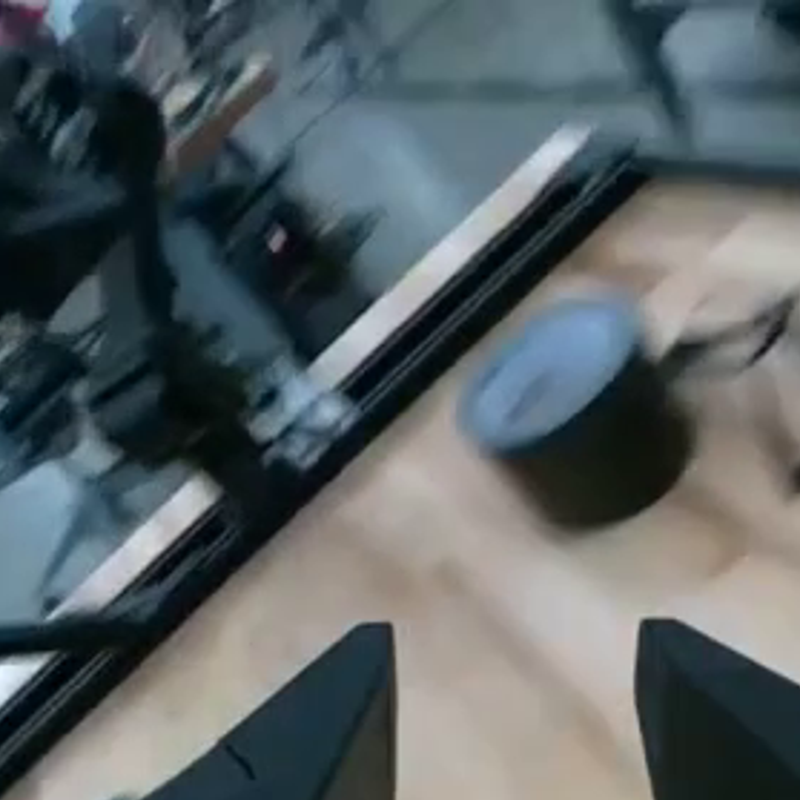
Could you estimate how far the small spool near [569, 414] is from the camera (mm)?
429

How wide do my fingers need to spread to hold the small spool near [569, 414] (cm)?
12

